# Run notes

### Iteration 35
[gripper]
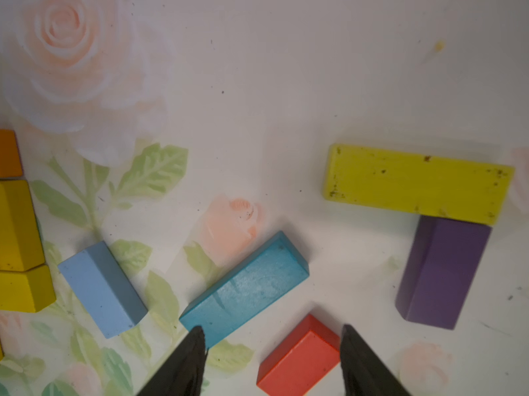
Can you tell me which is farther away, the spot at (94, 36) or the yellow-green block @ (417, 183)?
The spot at (94, 36)
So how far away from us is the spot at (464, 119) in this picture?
0.119 meters

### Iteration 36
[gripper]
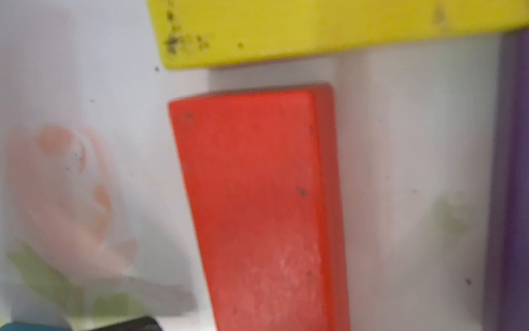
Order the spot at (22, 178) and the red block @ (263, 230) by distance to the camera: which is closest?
The red block @ (263, 230)

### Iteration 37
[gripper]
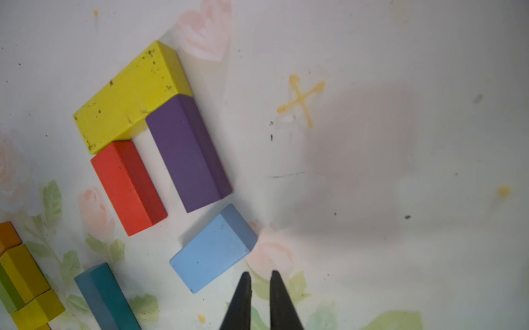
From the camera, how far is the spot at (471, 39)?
0.072 meters
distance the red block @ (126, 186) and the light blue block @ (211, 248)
0.073 meters
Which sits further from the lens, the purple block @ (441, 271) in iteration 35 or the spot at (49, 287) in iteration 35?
The spot at (49, 287) in iteration 35

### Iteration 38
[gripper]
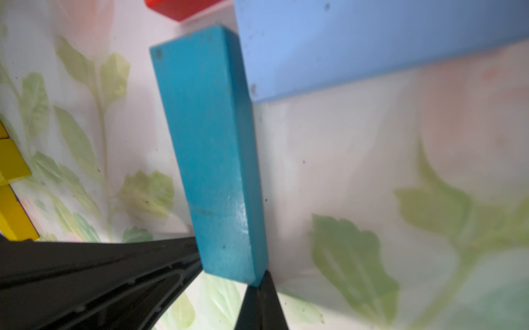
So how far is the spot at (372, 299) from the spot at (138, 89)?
0.130 meters
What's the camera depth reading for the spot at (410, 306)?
0.069 meters
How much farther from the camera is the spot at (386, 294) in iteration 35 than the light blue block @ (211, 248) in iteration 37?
0.027 meters
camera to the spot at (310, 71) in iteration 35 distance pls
0.125 meters
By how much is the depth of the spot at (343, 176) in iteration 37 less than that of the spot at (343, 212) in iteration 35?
0.040 meters
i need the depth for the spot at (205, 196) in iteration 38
0.073 meters
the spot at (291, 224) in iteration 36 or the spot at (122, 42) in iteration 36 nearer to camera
The spot at (291, 224) in iteration 36
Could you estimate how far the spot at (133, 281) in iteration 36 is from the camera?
0.111 meters
